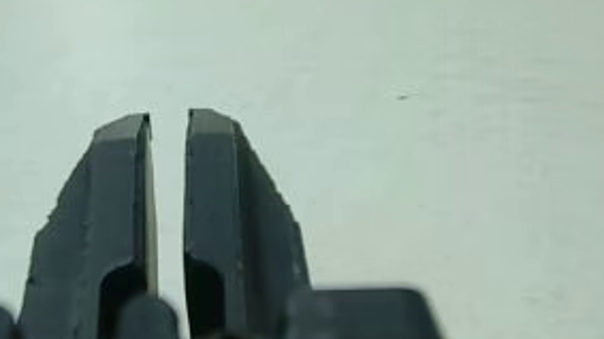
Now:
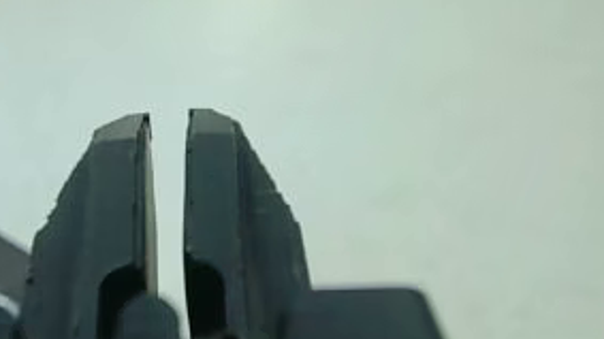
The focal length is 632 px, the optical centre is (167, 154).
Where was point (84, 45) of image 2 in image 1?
out of view
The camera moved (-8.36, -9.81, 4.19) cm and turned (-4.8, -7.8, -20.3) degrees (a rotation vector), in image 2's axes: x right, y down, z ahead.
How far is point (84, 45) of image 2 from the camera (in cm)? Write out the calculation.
In image 1: out of view, so can't triangulate
Estimated depth ≈ 33.1 cm
